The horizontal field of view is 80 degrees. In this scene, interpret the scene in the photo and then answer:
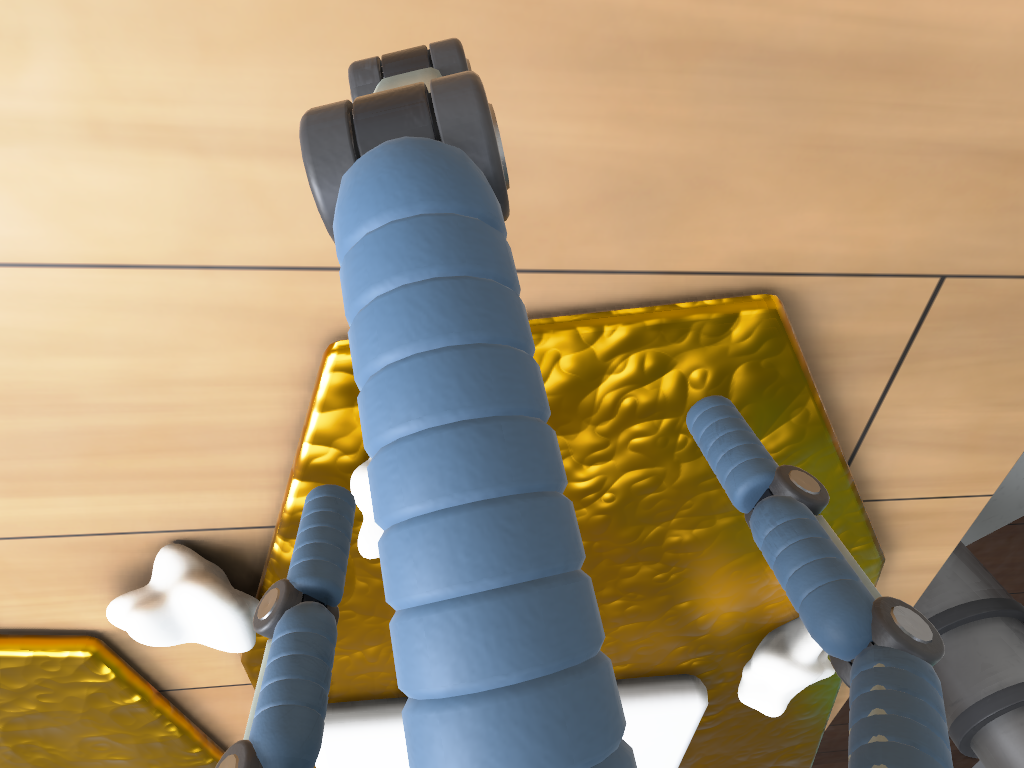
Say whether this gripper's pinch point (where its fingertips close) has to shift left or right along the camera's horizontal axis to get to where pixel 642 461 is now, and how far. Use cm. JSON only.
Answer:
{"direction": "right", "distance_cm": 5.9}

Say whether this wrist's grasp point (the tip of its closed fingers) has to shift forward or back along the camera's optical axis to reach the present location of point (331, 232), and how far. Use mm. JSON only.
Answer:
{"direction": "back", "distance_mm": 117}

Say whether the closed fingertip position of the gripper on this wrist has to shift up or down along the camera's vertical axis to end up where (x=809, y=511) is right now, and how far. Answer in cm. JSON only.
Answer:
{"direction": "down", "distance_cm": 3.7}

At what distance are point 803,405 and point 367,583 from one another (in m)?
0.202

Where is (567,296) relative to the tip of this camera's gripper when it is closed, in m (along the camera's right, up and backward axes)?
(0.024, 0.026, -0.040)

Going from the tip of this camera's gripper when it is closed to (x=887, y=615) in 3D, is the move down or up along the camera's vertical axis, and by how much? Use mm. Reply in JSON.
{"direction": "down", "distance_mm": 53}

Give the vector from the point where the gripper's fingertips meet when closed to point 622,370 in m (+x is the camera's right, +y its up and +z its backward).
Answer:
(0.046, 0.000, -0.049)

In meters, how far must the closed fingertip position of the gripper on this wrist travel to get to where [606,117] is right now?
0.082

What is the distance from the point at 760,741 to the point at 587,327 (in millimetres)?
366

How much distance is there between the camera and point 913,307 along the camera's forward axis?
0.777 feet

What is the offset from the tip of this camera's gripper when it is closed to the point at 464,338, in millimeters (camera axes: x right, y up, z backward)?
(1, -2, 129)

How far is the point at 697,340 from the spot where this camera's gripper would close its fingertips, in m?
0.086

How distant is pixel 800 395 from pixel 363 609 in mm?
215

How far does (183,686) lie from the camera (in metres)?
0.320

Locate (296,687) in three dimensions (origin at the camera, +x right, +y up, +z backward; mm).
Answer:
(-49, -70, -140)

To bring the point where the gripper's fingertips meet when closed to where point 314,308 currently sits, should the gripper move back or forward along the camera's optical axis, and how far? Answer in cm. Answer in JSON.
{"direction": "forward", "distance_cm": 3.1}

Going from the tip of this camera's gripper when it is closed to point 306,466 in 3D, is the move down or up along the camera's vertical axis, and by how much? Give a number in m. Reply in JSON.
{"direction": "down", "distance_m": 0.037}

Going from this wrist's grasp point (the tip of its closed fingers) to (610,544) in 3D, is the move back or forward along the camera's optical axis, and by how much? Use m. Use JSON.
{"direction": "forward", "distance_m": 0.105}

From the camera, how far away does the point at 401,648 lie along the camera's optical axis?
0.140ft

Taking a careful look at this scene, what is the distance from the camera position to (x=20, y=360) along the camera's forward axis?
20.5 centimetres
